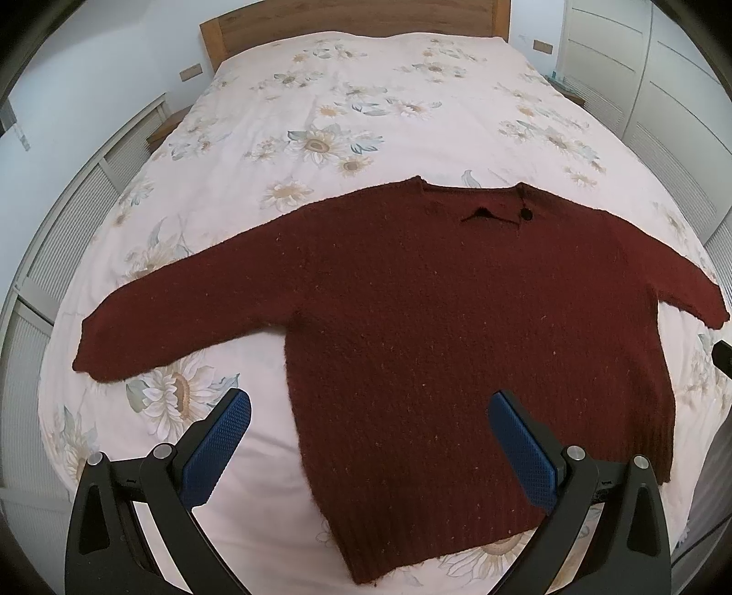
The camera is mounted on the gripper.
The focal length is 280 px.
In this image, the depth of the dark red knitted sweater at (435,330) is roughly 27 centimeters.
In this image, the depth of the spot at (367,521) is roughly 19 centimeters.
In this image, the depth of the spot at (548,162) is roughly 41 centimeters.
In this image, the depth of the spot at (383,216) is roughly 34 centimeters.
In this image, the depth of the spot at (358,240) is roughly 32 centimeters.
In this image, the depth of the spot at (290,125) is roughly 53 centimeters.
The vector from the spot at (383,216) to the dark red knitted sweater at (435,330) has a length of 16 centimeters.
